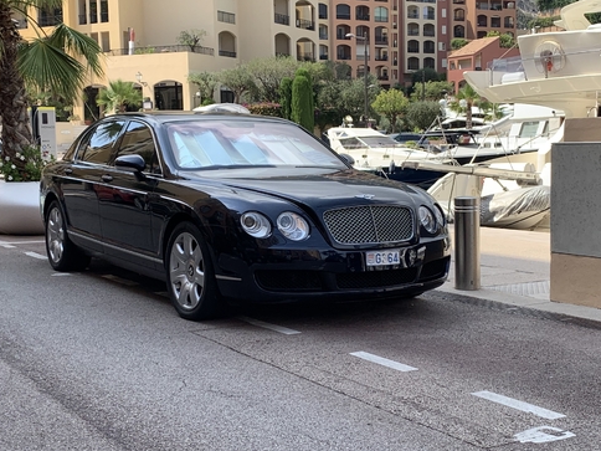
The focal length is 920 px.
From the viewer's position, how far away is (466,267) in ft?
27.9

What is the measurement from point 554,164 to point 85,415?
15.4ft

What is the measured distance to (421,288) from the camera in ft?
23.8

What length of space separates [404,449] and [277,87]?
6166 cm

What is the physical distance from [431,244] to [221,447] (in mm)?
3387

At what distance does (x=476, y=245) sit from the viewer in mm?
8463

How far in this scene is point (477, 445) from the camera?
4383mm

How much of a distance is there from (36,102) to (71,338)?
52.4 metres

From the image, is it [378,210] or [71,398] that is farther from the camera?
[378,210]

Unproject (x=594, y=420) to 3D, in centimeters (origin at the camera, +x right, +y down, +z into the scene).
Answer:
(154, 102, 477)

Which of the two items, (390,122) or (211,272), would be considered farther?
(390,122)

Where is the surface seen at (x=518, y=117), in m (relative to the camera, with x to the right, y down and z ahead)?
(5.75, -2.85, 24.20)

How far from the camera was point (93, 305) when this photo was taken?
811cm

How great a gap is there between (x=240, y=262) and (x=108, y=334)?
1.15 meters

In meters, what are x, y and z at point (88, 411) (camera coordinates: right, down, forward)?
(-1.14, 1.01, 4.96)

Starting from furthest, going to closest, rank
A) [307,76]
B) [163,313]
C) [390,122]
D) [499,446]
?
[390,122], [307,76], [163,313], [499,446]

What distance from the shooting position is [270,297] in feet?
22.3

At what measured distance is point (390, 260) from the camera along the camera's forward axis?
696cm

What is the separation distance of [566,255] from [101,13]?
6528 centimetres

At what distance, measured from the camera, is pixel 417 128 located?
73095 millimetres

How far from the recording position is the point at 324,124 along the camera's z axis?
7106cm

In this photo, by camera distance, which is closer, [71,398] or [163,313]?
[71,398]

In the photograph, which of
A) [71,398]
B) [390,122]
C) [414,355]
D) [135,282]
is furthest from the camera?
[390,122]
